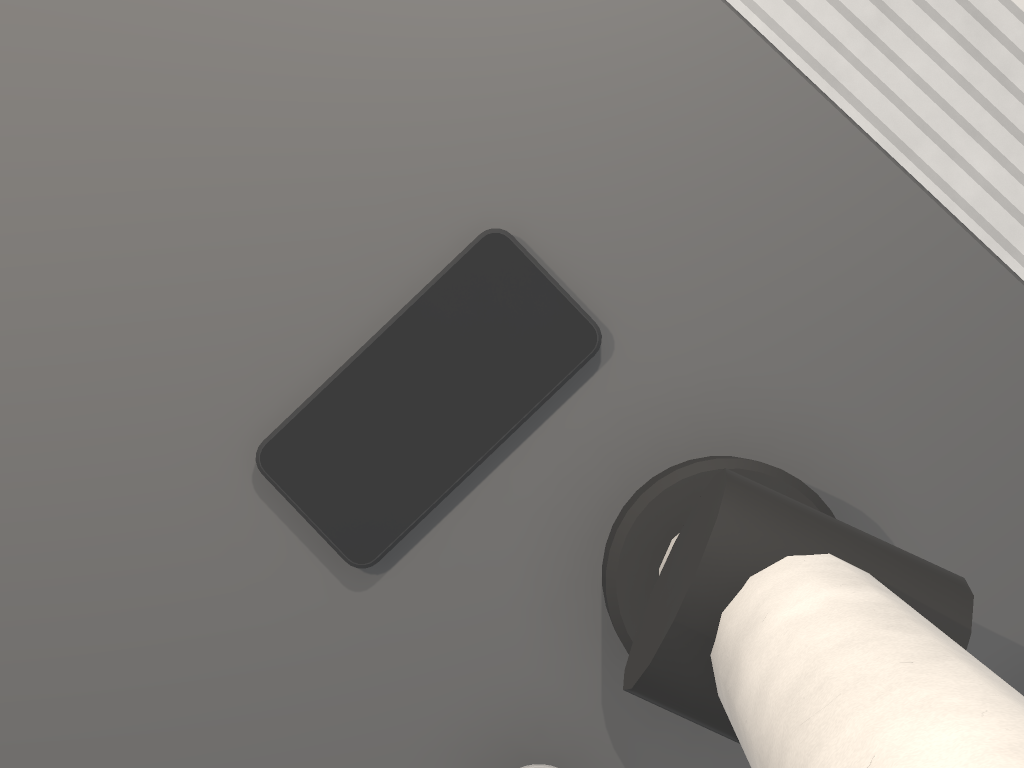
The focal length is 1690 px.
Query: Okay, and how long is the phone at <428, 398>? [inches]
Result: 5.6 in.
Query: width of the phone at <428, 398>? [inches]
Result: 2.7 in.
